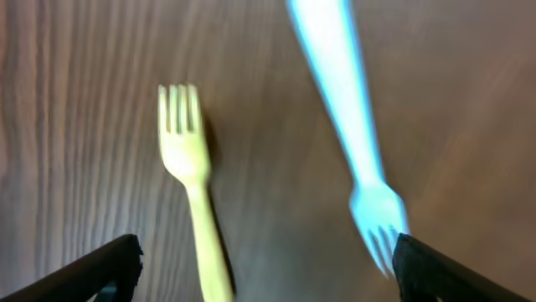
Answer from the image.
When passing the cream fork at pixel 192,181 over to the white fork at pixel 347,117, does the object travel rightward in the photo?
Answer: yes
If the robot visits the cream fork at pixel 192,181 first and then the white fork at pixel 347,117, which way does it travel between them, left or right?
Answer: right
